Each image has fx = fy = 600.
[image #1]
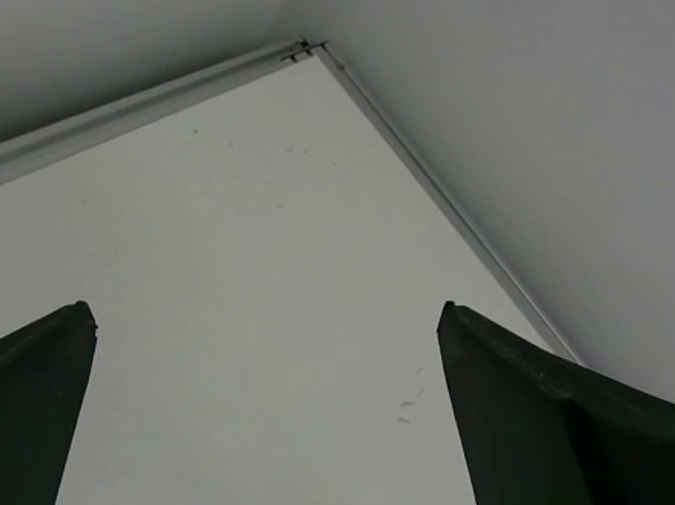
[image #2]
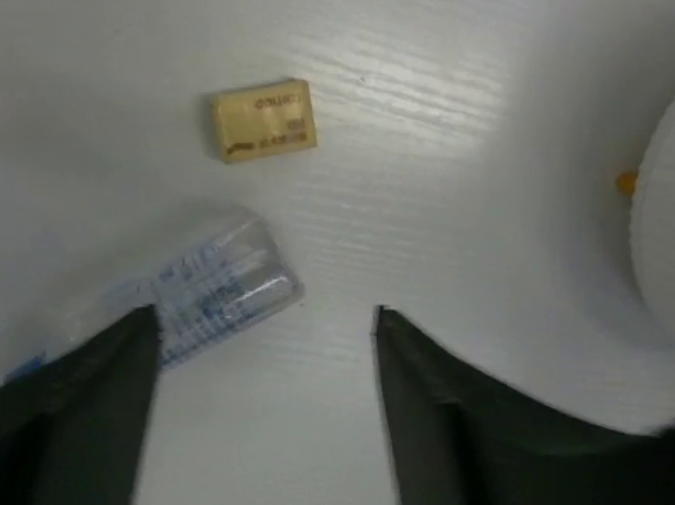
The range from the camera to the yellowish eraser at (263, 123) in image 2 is 194 millimeters.
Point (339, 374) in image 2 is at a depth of 238 millimeters.
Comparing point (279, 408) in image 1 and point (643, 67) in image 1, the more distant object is point (643, 67) in image 1.
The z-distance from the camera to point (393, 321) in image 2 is 132 millimeters.
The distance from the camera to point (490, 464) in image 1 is 119 millimeters.
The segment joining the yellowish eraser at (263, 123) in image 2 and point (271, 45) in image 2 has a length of 27 millimeters.
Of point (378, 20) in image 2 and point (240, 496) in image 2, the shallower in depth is point (378, 20) in image 2.
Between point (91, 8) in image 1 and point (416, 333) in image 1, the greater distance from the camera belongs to point (416, 333) in image 1.
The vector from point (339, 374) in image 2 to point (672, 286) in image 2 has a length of 119 millimeters.
